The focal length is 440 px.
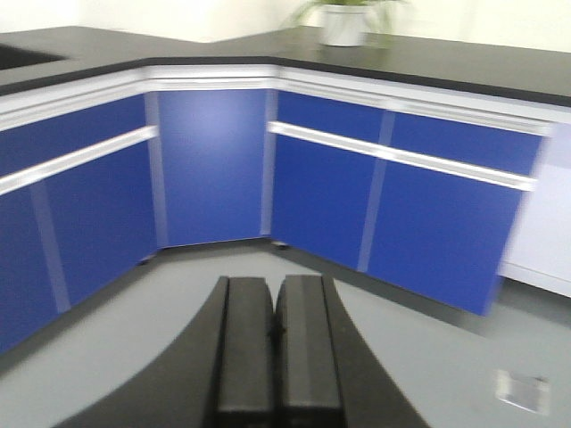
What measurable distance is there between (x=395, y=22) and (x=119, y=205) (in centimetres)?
129.2

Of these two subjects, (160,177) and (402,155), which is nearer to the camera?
(402,155)

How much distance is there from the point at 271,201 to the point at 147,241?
447 millimetres

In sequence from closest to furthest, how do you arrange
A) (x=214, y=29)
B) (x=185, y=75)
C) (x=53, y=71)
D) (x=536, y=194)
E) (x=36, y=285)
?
(x=53, y=71)
(x=36, y=285)
(x=185, y=75)
(x=536, y=194)
(x=214, y=29)

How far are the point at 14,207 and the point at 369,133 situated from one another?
3.088ft

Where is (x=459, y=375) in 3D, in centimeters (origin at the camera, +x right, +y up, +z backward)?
(50.7, -49.4, -121.2)

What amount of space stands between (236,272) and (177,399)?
61.49 inches

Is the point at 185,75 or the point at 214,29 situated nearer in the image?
the point at 185,75

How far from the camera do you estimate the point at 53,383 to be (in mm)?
1144

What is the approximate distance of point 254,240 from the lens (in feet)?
5.86

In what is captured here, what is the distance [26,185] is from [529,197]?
1.44m

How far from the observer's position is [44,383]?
44.98 inches

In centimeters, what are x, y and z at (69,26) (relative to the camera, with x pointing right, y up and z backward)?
(-80.9, 66.7, -174.3)

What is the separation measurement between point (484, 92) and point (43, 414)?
4.313 ft

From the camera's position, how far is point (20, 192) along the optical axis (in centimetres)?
101.6

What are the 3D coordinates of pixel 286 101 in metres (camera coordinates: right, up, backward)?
(0.038, 0.297, -1.384)

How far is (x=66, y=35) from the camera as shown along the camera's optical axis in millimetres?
1523

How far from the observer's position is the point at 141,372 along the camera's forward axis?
0.243 feet

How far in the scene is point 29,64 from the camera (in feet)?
4.29

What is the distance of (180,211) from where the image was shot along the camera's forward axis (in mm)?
1502

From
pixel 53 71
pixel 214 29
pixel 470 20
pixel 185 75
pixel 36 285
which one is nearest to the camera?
pixel 53 71

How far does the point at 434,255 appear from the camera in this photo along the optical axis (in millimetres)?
1331

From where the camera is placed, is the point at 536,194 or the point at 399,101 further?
the point at 536,194
